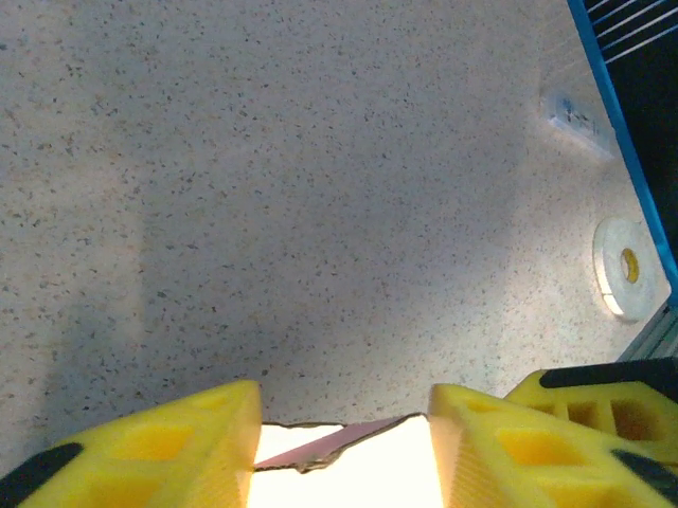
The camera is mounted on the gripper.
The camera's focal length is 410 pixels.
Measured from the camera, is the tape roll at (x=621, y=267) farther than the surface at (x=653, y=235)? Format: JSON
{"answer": false}

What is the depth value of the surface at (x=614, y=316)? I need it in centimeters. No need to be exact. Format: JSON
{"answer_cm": 46}

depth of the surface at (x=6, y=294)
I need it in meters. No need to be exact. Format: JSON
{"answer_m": 0.19}

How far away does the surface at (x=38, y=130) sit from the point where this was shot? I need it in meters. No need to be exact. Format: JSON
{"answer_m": 0.20}

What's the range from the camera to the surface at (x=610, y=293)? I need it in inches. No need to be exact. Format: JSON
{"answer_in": 18}

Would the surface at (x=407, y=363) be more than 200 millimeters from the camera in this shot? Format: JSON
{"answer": true}

